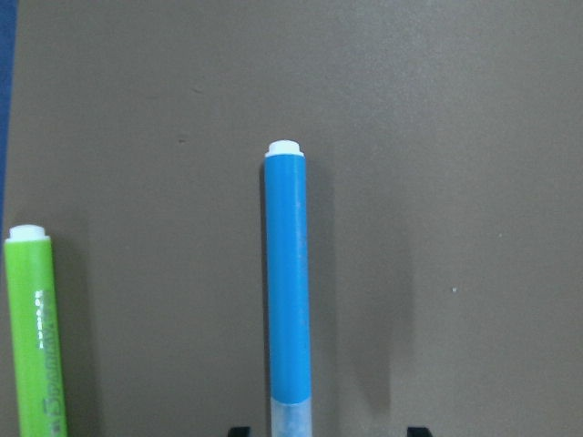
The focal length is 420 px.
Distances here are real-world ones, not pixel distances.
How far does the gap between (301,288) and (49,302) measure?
94 mm

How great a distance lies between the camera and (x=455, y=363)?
169 millimetres

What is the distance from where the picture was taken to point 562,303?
171mm

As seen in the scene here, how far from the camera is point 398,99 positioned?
17.1 centimetres

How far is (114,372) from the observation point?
0.540ft

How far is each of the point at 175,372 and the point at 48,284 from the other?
58mm

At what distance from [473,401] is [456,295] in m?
0.04

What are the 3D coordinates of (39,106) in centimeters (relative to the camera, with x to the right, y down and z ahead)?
(-10.0, -4.4, 16.7)

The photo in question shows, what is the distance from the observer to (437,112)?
0.564 feet

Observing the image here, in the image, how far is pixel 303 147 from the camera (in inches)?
6.69

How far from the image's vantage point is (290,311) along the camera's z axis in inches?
6.09

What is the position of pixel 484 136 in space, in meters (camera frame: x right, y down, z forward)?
(0.079, -0.033, 0.172)

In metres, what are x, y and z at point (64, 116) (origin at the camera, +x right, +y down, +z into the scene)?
(-0.090, -0.040, 0.167)

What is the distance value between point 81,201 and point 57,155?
21 mm

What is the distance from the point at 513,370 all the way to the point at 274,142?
0.13 meters

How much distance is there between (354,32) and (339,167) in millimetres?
56

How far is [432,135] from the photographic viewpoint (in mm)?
171

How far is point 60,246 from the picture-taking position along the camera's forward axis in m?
0.17
